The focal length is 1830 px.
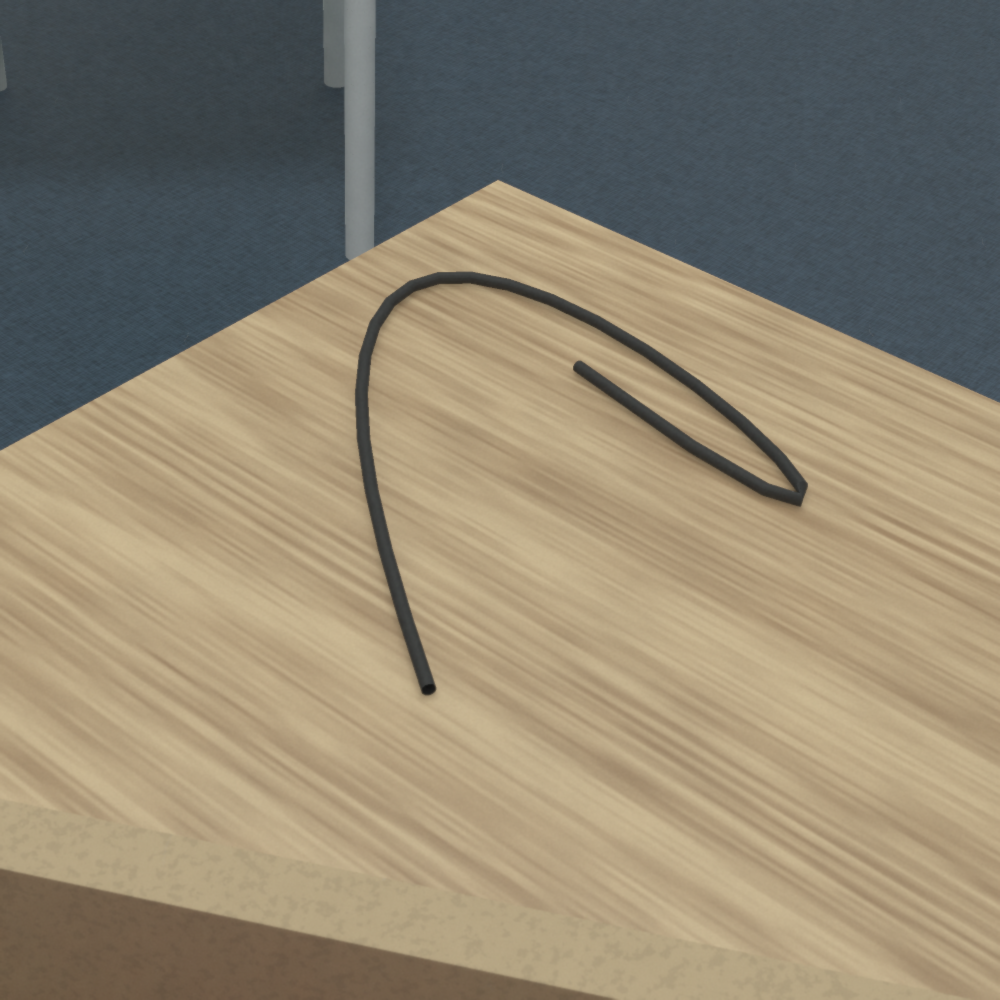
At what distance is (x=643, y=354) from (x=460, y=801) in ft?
0.563

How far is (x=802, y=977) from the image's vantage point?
0.253m

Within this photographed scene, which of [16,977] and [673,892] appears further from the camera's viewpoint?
[673,892]

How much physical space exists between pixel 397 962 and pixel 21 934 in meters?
0.059

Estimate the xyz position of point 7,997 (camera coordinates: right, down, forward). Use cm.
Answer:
(-7.6, 7.6, 28.1)

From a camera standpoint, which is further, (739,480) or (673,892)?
(739,480)

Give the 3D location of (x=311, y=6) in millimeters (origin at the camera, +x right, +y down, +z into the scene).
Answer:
(-231, -605, 2245)

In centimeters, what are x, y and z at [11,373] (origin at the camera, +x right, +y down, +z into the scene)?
(-42.9, -11.1, 160.7)

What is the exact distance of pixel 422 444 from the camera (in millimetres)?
470

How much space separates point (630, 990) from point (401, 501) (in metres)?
0.216

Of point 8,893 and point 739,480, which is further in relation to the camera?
point 739,480

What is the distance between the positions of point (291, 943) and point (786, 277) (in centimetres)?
159.5

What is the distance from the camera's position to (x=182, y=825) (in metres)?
0.367

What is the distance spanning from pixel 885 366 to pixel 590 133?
155.1cm

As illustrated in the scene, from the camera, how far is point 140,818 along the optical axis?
0.368 meters

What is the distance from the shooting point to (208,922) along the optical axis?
0.258 metres

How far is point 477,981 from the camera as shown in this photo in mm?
253

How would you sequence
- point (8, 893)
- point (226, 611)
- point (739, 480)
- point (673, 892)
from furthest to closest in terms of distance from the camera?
point (739, 480) → point (226, 611) → point (673, 892) → point (8, 893)

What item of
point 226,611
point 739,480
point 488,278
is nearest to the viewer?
point 226,611

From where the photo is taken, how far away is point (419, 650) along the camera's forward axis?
1.329 ft

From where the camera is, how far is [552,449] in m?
0.471

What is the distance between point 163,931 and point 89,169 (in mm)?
1728

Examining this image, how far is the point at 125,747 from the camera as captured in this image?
15.07 inches
